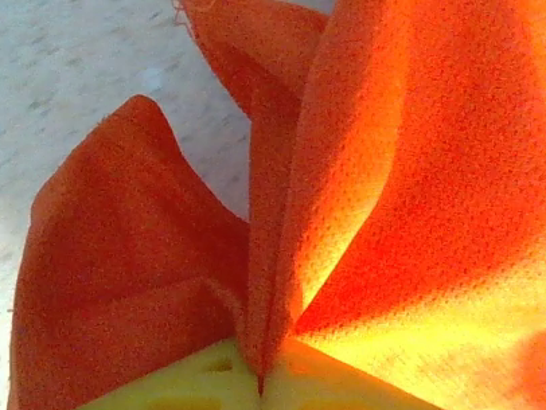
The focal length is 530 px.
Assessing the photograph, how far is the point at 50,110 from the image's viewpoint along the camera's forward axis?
168 millimetres

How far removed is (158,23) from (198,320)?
10.3 cm

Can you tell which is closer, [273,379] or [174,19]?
[273,379]

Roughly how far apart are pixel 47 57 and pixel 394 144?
0.384 ft

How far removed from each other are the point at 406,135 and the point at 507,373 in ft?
0.240

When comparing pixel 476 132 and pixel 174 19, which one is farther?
pixel 174 19

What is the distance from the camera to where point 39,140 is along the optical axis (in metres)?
0.169

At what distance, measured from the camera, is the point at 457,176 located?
0.120 meters

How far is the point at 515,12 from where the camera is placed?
122 mm

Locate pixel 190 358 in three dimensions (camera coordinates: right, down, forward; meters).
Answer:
(-0.013, 0.024, 0.083)

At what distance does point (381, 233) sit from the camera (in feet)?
0.392

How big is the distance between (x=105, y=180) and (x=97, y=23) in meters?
0.070

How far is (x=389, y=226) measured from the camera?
0.120 metres

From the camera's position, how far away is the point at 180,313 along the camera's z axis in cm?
11.1

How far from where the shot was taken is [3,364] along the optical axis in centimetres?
17.6

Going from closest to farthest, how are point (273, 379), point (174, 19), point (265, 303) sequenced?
point (273, 379)
point (265, 303)
point (174, 19)

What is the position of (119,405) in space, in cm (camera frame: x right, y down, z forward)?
(-2.0, 2.6, 6.9)

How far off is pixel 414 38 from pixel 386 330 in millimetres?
67

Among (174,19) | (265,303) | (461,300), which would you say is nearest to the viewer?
(265,303)

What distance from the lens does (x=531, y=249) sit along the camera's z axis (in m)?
0.117

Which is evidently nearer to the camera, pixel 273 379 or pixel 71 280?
pixel 273 379

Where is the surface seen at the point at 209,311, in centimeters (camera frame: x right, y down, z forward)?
(-1.3, 2.2, 11.1)

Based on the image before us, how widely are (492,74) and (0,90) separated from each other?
0.148m
